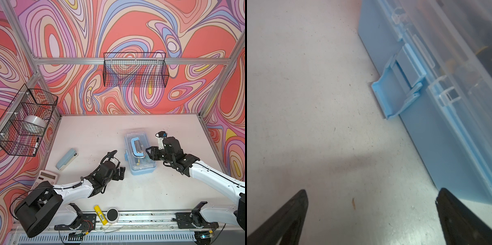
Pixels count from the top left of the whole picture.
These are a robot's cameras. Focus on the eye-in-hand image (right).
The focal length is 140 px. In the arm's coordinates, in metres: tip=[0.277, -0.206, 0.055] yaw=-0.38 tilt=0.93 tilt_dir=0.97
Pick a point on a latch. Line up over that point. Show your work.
Latch: pixel (397, 88)
Where the gripper would land: (357, 196)
Offset right in the image ≈ 0.034 m
Offset up in the image ≈ 0.100 m
Image right, in the arm's axes = (cos(yaw), sin(yaw)) = (cos(-0.38), sin(-0.38)) = (0.929, -0.371)
Image up, in the arm's axes = (-sin(yaw), cos(yaw)) = (0.371, 0.929)
Move = offset right × image right + offset up × image up = 0.034 × (0.929, -0.371) + 0.100 × (0.371, 0.929) = (0.069, 0.080) m
Goal = tip + move = (0.277, -0.206) + (0.069, 0.080) = (0.346, -0.126) m
Distance to move = √(0.069² + 0.080²) = 0.106 m
Lined up already (within 0.02 m)? 0.106 ≥ 0.02, so no
